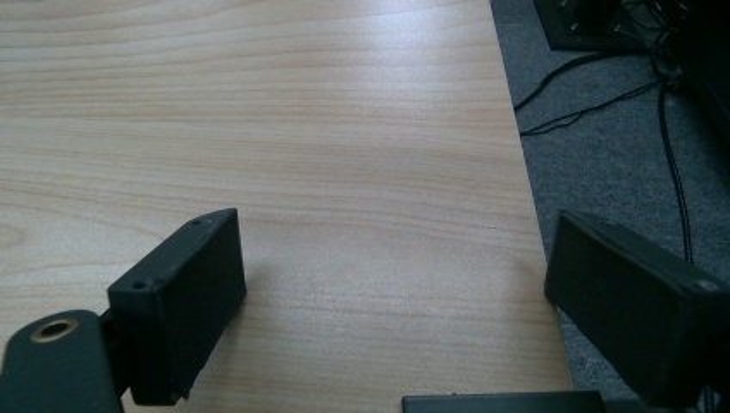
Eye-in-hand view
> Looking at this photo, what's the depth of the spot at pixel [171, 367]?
Around 61 millimetres
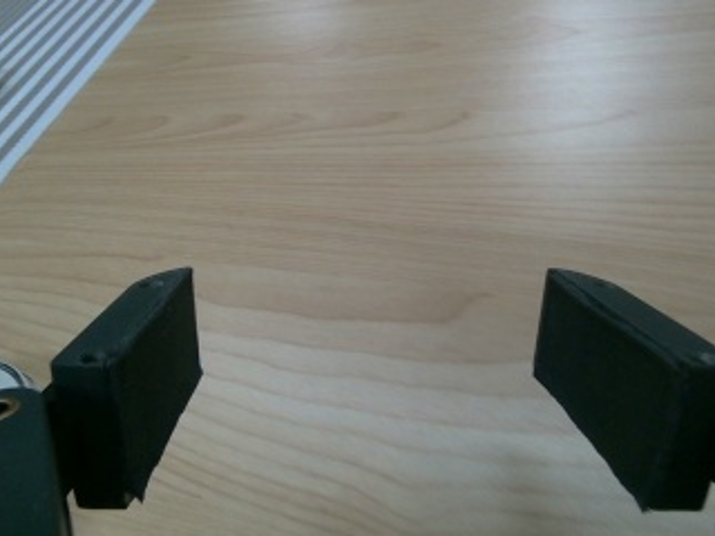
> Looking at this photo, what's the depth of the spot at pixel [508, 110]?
Around 221 millimetres
